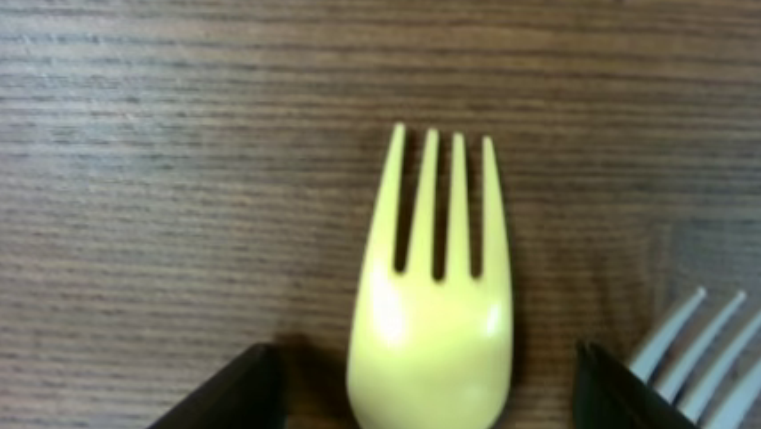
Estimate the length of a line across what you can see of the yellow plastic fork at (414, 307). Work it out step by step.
True size ≈ 2.6 cm
Edges: (358, 301), (510, 318)
Size in the image = sqrt((510 - 358)^2 + (318 - 301)^2) = 153 px
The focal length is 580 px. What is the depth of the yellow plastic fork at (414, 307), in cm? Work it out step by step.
Depth = focal length * true size / size in the image = 580 * 2.6 / 153 = 9.9 cm
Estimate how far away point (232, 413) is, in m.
0.07
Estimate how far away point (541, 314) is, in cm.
10.5
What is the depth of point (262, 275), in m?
0.10
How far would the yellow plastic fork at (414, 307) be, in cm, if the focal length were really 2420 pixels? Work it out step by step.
Depth = focal length * true size / size in the image = 2420 * 2.6 / 153 = 41.1 cm
